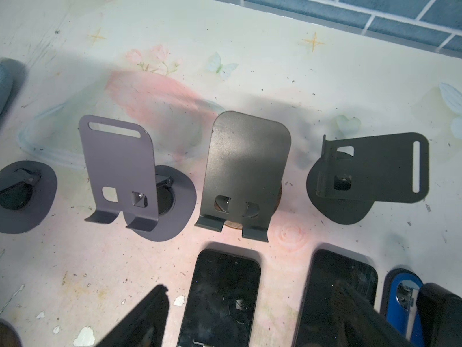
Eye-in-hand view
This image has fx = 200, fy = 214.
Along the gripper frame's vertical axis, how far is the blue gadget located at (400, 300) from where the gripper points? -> down 11.1 cm
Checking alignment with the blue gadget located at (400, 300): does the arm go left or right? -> right
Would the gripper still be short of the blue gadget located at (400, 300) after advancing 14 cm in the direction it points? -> no
